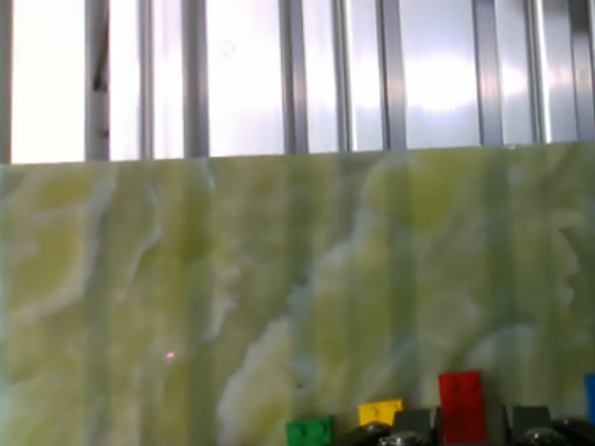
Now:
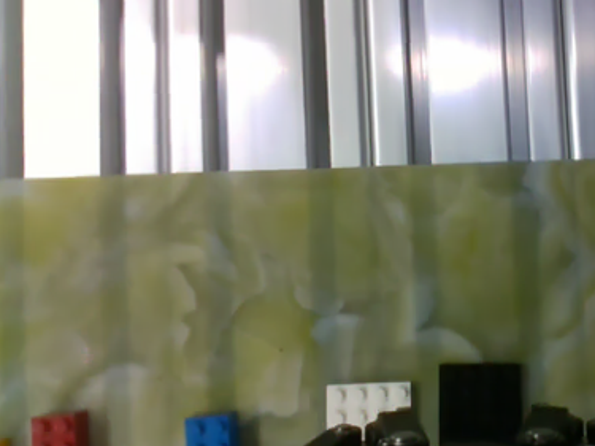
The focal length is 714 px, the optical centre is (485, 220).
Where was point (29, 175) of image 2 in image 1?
[411, 145]
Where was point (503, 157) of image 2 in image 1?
out of view
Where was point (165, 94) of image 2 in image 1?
[537, 67]
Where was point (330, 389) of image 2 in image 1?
out of view
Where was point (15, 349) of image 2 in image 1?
[407, 312]
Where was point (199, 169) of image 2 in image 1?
[573, 137]
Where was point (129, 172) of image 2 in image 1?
[507, 141]
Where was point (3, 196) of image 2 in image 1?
[390, 165]
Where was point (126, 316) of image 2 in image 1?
[512, 279]
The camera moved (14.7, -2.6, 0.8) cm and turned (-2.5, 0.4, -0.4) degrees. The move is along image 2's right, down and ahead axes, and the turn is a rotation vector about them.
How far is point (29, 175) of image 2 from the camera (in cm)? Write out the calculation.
Match in image 1: (411, 145)
Lens distortion: small
Corrected for the turn = (411, 145) rotated by (2.5, -0.4, 0.4) degrees = (406, 113)
Disparity in x = 406 − 29 = 377 px
Pixels from centre = 406 − 485 = -79 px
Depth = (focal length × move right − pixels from centre × move ahead) / disparity = (714 × 14.7 − (-79) × 0.8) / 377 = (10495.8 − (-63.2)) / 377 = 10559 / 377 = 28.0 cm
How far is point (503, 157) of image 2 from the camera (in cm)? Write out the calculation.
Match in image 1: out of view, so can't triangulate
Depth by eye ≈ 28.6 cm
